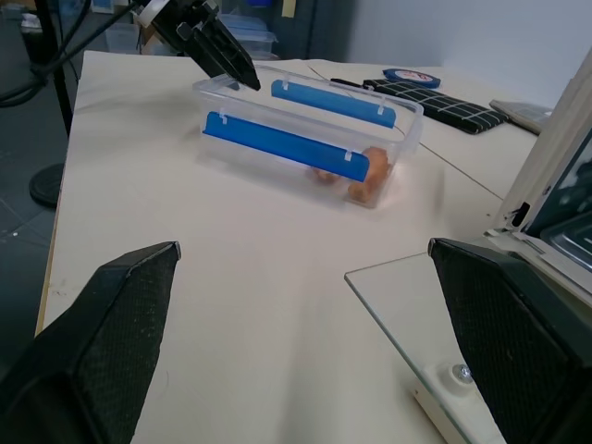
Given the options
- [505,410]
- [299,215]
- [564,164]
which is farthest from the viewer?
[299,215]

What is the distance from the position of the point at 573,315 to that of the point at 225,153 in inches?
13.62

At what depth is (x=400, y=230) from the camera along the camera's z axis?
305 millimetres

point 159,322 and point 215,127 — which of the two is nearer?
point 159,322

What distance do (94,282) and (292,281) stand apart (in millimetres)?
179

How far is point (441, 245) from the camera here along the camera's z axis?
0.096 meters

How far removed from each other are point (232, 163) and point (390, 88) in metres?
0.381

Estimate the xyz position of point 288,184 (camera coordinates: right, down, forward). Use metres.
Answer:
(-0.003, -0.034, 0.344)

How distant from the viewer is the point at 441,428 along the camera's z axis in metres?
0.166

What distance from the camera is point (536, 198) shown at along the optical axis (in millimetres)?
255

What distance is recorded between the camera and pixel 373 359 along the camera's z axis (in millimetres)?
197

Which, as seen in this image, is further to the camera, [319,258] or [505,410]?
[319,258]

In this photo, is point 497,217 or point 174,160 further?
point 174,160

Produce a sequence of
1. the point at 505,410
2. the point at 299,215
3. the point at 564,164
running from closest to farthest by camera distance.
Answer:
the point at 505,410 → the point at 564,164 → the point at 299,215

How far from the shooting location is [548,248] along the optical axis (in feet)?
0.836

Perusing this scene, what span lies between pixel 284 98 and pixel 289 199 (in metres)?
0.154

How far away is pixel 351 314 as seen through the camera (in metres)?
0.222

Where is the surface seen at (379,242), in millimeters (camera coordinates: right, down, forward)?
(69, 17, 287)

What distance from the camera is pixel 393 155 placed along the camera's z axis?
0.306 metres

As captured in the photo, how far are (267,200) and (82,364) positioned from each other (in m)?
0.270

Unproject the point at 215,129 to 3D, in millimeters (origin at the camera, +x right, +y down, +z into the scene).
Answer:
(-66, -81, 323)

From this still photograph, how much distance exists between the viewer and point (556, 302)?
6.4cm
